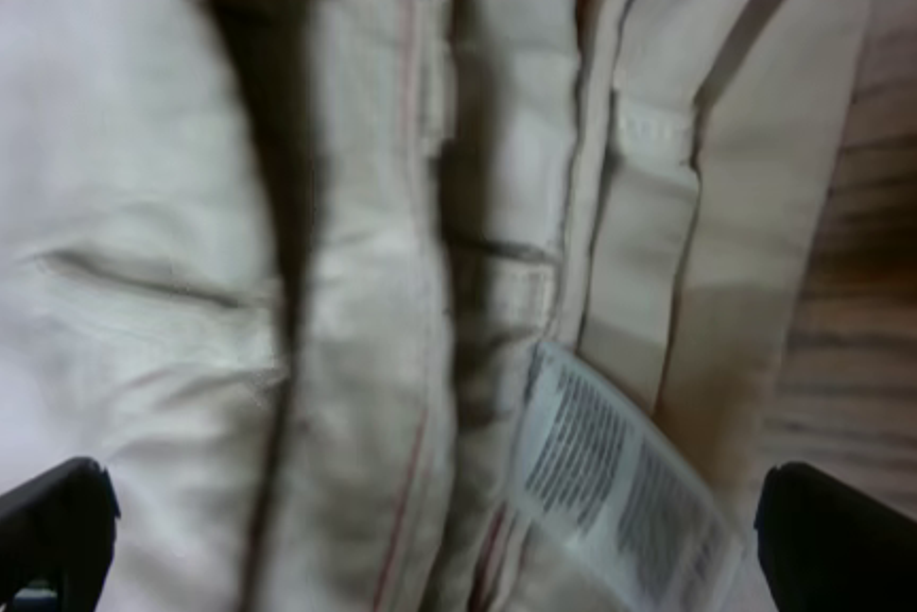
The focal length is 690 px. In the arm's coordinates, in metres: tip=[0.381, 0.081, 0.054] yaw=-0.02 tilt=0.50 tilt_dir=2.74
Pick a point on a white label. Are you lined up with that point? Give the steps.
White label: at (608, 489)
Going straight down, the gripper lands at: (546, 368)
Gap right in the image: about 0.014 m
Gap up in the image: about -0.024 m
Image right, in the arm's axes = (cos(yaw), sin(yaw)) = (cos(-0.02), sin(-0.02)) = (1.000, -0.020)
Image up, in the arm's axes = (-sin(yaw), cos(yaw)) = (0.020, 1.000)
Move = gap right * image right + gap up * image up = 0.014 * (1.000, -0.020) + (-0.024) * (0.020, 1.000) = (0.014, -0.024) m
Target = tip + move = (0.381, 0.081) + (0.014, -0.024) = (0.395, 0.057) m
Distance to move = sqrt(0.014^2 + (-0.024)^2) = 0.028 m
Lined up (within 0.02 m)? 0.028 >= 0.02, so no
